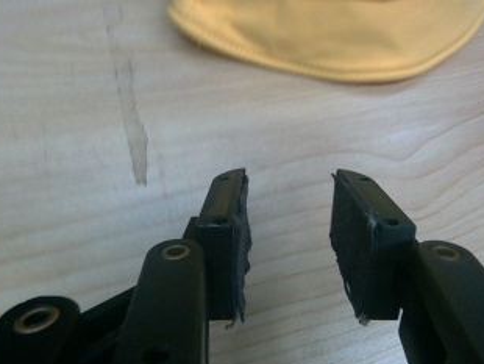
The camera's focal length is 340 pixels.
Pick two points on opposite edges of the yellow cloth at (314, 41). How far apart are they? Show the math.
Actual size ≈ 14.6 cm
Edges: (195, 41), (466, 41)
Size in the image = 466 − 195 = 271 px
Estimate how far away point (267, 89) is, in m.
0.173
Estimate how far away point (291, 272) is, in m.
0.141
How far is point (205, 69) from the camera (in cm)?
17.5
